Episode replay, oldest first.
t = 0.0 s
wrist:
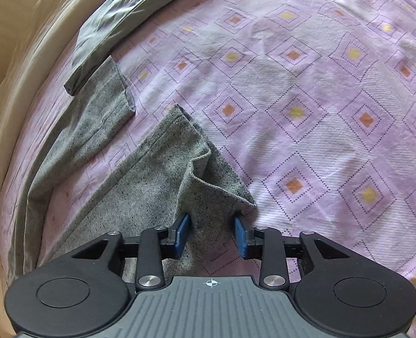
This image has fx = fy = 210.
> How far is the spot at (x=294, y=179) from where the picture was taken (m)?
Estimated at 0.146m.
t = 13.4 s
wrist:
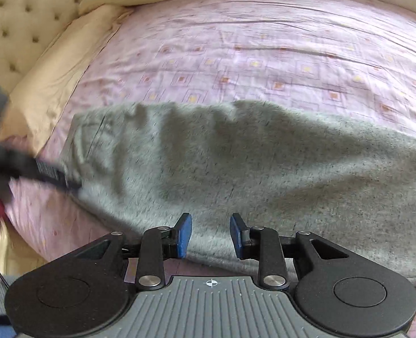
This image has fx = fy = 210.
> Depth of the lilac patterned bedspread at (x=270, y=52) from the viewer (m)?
Depth: 0.312m.
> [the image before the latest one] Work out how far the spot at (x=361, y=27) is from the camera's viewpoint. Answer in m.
0.132m.
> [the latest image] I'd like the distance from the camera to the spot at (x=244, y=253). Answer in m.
Around 0.092m.
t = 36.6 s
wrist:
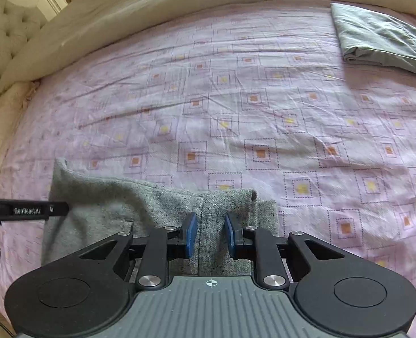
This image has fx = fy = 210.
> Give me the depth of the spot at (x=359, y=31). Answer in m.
Depth: 0.248m.
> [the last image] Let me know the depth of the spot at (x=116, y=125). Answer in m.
Depth: 0.324m.
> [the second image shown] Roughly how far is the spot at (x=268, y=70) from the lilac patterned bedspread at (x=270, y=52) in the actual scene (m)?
About 0.049m apart.
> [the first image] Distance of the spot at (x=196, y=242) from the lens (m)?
Looks like 0.141m.
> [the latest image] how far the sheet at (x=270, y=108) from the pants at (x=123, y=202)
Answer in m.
About 0.205m, straight-line.
